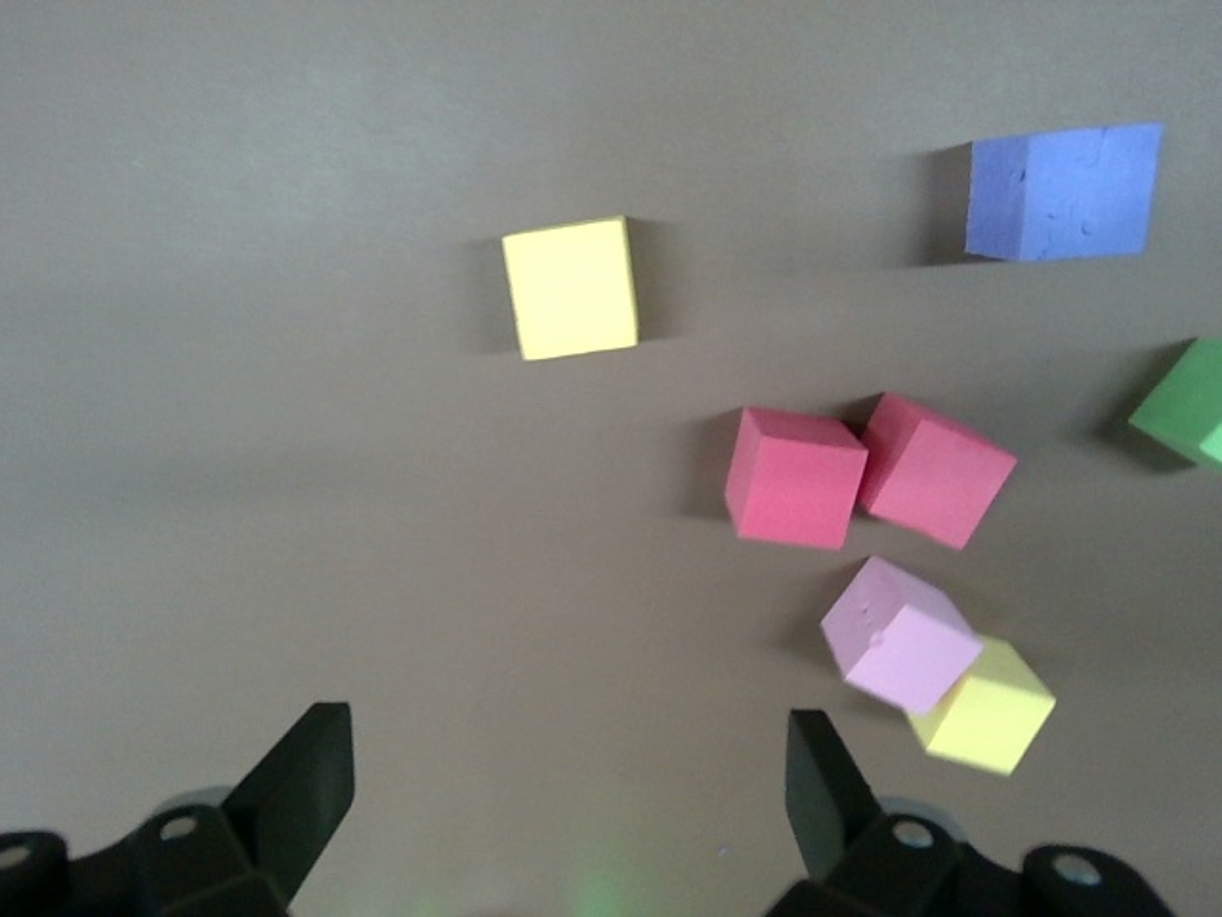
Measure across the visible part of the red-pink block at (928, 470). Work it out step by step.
Real size ≈ 6.2 cm
Edge pixels: (902, 523), (953, 421)
Size in pixels = √((953 − 902)² + (523 − 421)²) = 114 px
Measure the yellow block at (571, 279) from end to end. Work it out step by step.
Real size ≈ 6.3 cm
Edge pixels: (563, 226), (583, 352)
Size in pixels = √((583 − 563)² + (352 − 226)²) = 128 px
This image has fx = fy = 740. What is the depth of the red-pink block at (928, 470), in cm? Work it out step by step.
Distance from the camera = focal length × real size ÷ size in pixels = 740 × 6.2 ÷ 114 = 40.2 cm
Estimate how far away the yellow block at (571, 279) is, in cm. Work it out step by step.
Distance from the camera = focal length × real size ÷ size in pixels = 740 × 6.3 ÷ 128 = 36.4 cm
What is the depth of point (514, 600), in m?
0.503
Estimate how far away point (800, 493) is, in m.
0.407
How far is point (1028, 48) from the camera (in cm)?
38.5
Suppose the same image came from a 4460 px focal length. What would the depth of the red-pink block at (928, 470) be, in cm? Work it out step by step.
Distance from the camera = focal length × real size ÷ size in pixels = 4460 × 6.2 ÷ 114 = 242.6 cm
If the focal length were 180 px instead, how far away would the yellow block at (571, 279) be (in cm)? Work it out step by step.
Distance from the camera = focal length × real size ÷ size in pixels = 180 × 6.3 ÷ 128 = 8.9 cm
